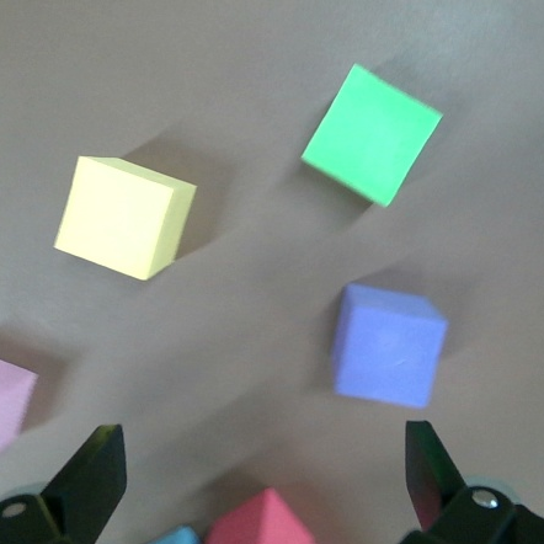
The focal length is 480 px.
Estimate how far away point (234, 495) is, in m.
0.39
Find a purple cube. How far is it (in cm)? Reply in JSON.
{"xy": [389, 346], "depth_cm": 30.0}
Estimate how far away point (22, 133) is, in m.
0.34
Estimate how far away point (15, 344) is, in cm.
37.2
